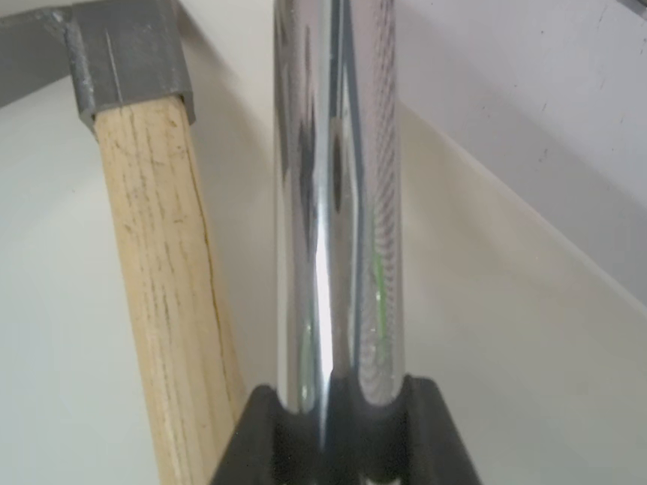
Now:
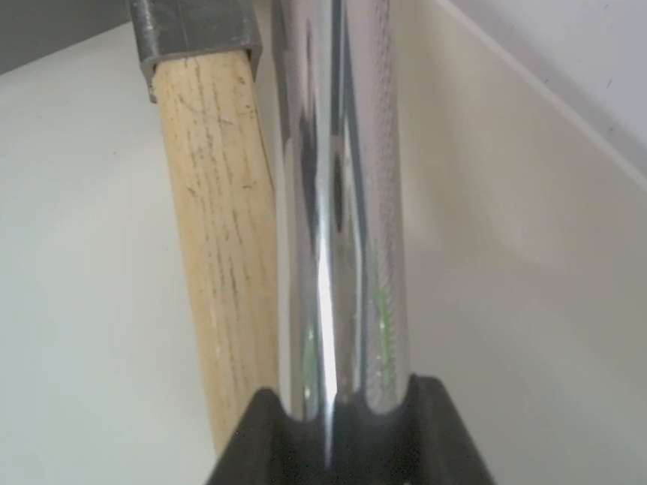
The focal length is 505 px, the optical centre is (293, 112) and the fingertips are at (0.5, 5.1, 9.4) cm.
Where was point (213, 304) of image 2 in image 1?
[148, 329]
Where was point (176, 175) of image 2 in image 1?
[116, 213]
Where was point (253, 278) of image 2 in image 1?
[184, 303]
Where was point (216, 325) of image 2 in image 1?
[151, 348]
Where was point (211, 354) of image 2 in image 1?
[148, 375]
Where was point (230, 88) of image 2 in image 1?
[162, 131]
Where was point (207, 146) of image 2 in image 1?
[141, 186]
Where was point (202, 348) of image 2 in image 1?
[142, 370]
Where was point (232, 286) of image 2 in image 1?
[165, 311]
